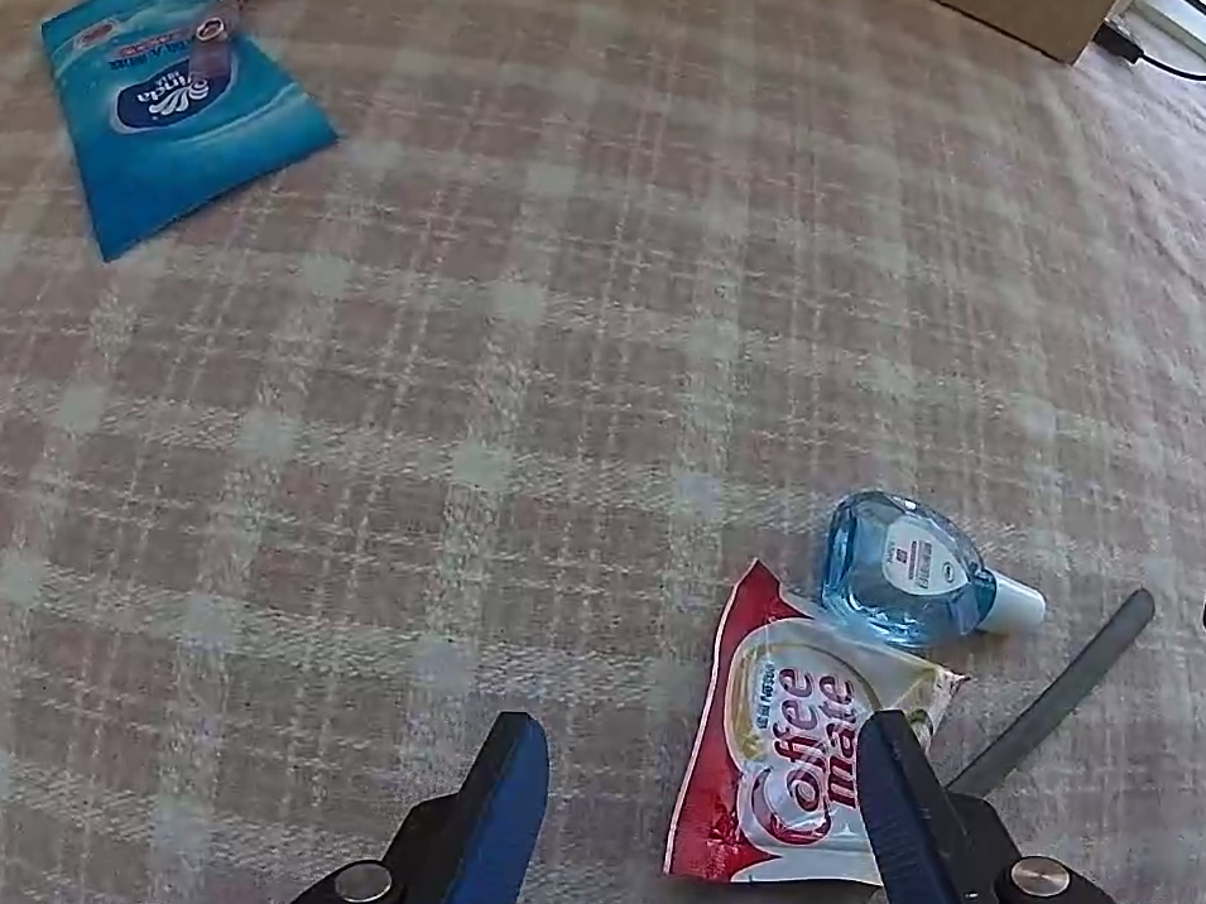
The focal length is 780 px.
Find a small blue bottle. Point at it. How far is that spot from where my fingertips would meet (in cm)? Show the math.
Where the fingertips would meet: pixel (705, 728), depth ≈ 13.1 cm
Small blue bottle: pixel (904, 577), depth ≈ 15.1 cm
Ahead = object depth − fingertip depth = 15.1 − 13.1 = 2.0 cm
Right of the fingertips ≈ 4.0 cm
Down from the fingertips ≈ -2.5 cm
Distance = √(ahead² + right² + down²) = √(2.0² + 4.0² + (-2.5)²) = 5.1 cm
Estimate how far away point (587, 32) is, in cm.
19.1
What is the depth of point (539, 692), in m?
0.134
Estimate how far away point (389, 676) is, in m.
0.126
